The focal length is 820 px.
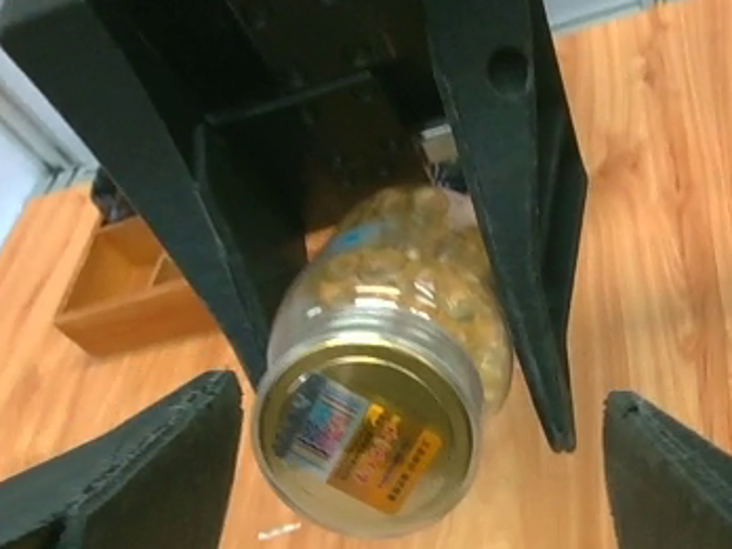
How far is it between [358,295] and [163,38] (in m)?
0.073

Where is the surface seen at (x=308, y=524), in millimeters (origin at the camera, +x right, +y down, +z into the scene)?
(-30, 132, 434)

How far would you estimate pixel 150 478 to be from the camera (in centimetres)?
10.3

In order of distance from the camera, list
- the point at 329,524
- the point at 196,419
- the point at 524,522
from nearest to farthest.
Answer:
the point at 196,419 → the point at 329,524 → the point at 524,522

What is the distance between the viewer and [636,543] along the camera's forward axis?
117 millimetres

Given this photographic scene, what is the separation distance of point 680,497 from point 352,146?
12.9cm

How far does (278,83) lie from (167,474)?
107 mm

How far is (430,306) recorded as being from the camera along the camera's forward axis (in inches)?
5.98

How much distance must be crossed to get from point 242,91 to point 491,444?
26.6cm

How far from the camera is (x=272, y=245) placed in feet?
0.652

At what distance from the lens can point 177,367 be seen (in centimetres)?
57.3

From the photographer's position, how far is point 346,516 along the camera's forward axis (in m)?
0.144

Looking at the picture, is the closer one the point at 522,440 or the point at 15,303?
the point at 522,440

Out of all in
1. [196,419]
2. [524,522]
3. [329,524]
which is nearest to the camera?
[196,419]

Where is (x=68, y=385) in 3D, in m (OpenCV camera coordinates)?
(-0.219, 0.083, 0.620)

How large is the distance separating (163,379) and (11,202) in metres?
0.416

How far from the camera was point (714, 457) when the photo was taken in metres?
0.102

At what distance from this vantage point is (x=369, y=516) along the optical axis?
0.468ft

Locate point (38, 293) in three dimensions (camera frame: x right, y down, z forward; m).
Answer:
(-0.282, 0.017, 0.729)

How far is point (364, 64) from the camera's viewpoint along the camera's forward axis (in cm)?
18.5

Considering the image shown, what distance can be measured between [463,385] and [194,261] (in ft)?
0.237

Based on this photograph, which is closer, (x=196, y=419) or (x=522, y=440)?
(x=196, y=419)

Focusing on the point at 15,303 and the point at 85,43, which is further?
the point at 15,303
